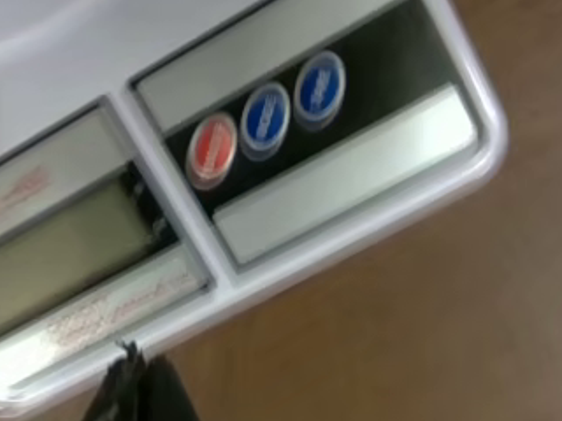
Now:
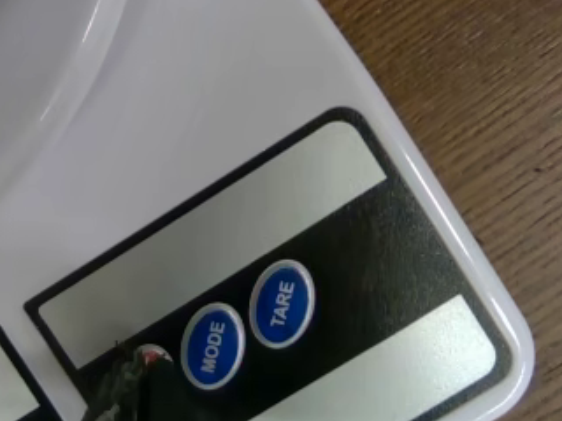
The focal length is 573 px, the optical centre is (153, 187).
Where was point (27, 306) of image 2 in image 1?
[129, 81]
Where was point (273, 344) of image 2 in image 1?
[311, 117]
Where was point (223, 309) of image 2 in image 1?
[277, 88]
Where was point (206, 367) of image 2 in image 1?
[260, 133]
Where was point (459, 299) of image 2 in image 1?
[452, 86]
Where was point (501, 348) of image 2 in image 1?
[479, 125]
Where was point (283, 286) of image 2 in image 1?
[322, 73]
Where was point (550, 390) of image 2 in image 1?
[514, 172]
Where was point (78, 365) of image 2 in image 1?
[163, 130]
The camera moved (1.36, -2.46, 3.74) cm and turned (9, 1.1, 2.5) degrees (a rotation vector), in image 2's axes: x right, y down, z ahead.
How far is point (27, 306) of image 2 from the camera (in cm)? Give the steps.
Match in image 1: (129, 81)
Lens distortion: small
Corrected for the turn = (129, 81) rotated by (-9, -1.1, -2.5) degrees = (116, 173)
Shift in y = 173 - 306 = -133 px
Pixels from centre = 173 - 187 = -14 px
Depth = (focal length · move down - pixels from centre · move ahead) / shift = (573 · (-2.46) - (-14) · 3.74) / (-133) = (-1409.58 - (-52.36)) / (-133) = -1357.22 / (-133) = 10.2 cm
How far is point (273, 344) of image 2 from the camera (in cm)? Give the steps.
Match in image 1: (311, 117)
Lens distortion: small
Corrected for the turn = (311, 117) rotated by (-9, -1.1, -2.5) degrees = (297, 201)
Shift in y = 201 - 344 = -143 px
Pixels from centre = 201 - 187 = 14 px
Depth = (focal length · move down - pixels from centre · move ahead) / shift = (573 · (-2.46) - 14 · 3.74) / (-143) = (-1409.58 - 52.36) / (-143) = -1461.94 / (-143) = 10.2 cm
